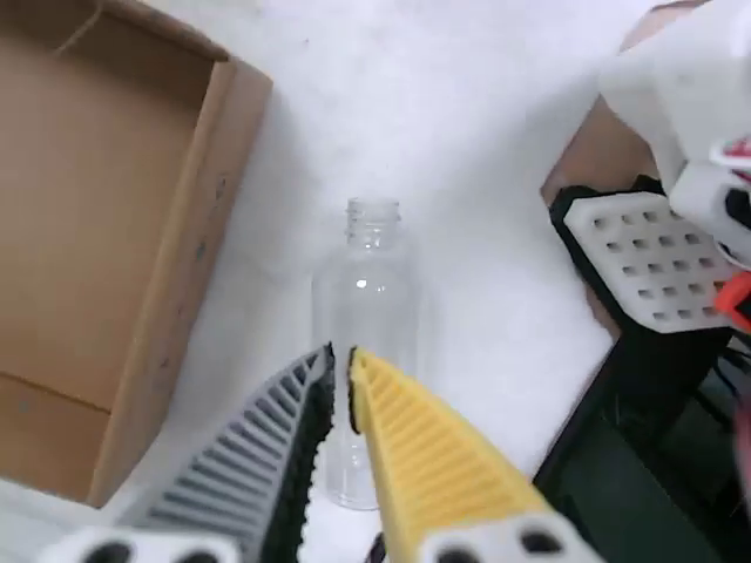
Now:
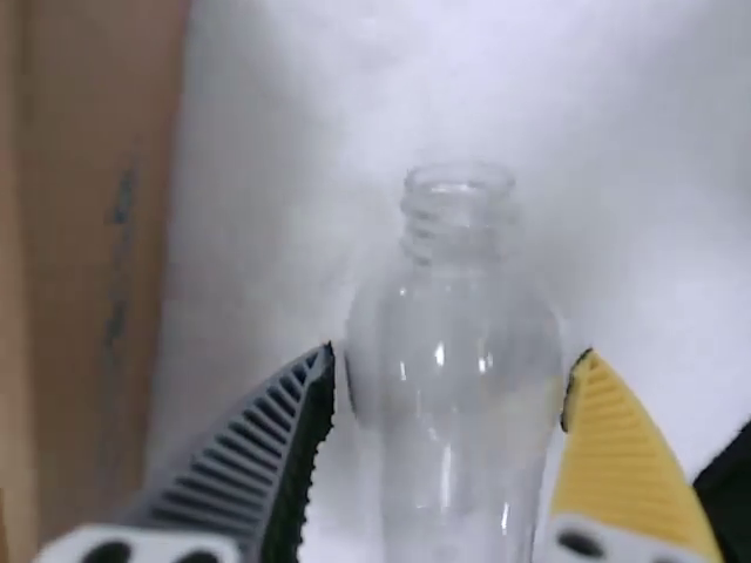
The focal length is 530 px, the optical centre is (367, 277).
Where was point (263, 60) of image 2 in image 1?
[288, 145]
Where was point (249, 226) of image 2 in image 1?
[267, 234]
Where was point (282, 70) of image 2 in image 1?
[297, 151]
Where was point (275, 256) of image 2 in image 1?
[279, 254]
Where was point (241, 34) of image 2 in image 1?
[279, 132]
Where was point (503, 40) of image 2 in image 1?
[410, 147]
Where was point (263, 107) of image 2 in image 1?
[285, 168]
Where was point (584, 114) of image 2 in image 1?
[454, 188]
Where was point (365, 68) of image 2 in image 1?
[340, 154]
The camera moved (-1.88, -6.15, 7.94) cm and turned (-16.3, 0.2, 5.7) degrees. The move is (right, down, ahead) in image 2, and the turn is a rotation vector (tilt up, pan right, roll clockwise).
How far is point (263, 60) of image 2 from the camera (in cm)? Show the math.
In image 1: (288, 145)
Lens distortion: small
Without the rotation = (288, 145) rotated by (16.3, -0.2, -5.7) degrees = (254, -22)
Disparity in y = -22 - 60 = -82 px
Pixels from centre = -22 - 277 = -299 px
Depth = (focal length * move down - pixels from centre * move ahead) / disparity = (530 * (-6.15) - (-299) * 7.94) / (-82) = (-3259.5 - (-2374.06)) / (-82) = -885.44 / (-82) = 10.8 cm
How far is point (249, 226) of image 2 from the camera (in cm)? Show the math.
In image 1: (267, 234)
Lens distortion: small
Without the rotation = (267, 234) rotated by (16.3, -0.2, -5.7) degrees = (247, 86)
Disparity in y = 86 - 226 = -140 px
Pixels from centre = 86 - 277 = -191 px
Depth = (focal length * move down - pixels from centre * move ahead) / disparity = (530 * (-6.15) - (-191) * 7.94) / (-140) = (-3259.5 - (-1516.54)) / (-140) = -1742.96 / (-140) = 12.4 cm
